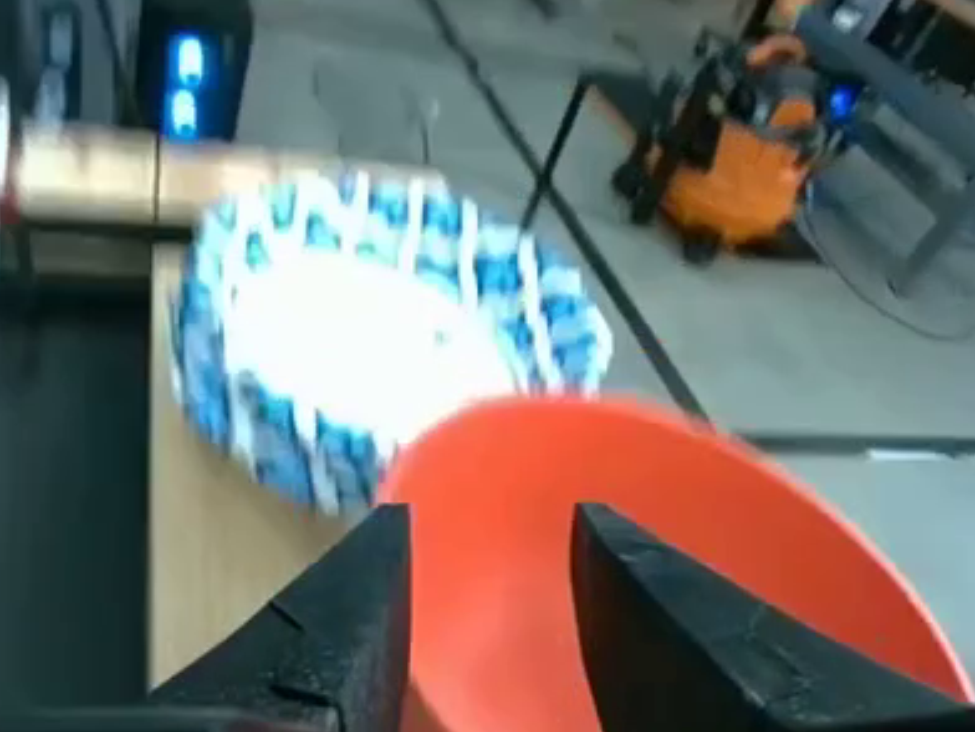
My fingers vs the red bowl @ (777, 549): how far apart, left to right in millimetres? Tell me briefly.
=> Should be 85 millimetres to the right.
